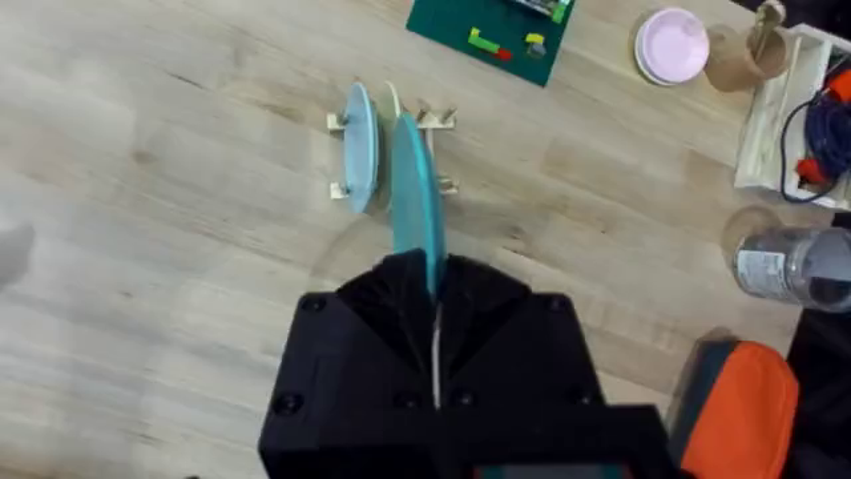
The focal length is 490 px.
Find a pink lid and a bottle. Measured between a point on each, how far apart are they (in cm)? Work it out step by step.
Pink lid: pixel (672, 43), depth ≈ 53.7 cm
Bottle: pixel (795, 266), depth ≈ 49.5 cm
Difference in the image plane ≈ 26.7 cm
Depth difference = 53.7 − 49.5 = 4.2 cm
Distance = √(difference in the image plane² + depth difference²) = √(26.7² + 4.2²) = 27.0 cm
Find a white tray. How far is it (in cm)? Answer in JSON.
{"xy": [779, 113], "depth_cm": 54.9}
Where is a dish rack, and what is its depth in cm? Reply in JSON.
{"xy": [428, 123], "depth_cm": 49.2}
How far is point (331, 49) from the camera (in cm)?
48.9
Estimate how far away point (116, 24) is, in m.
0.46
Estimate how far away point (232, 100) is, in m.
0.47
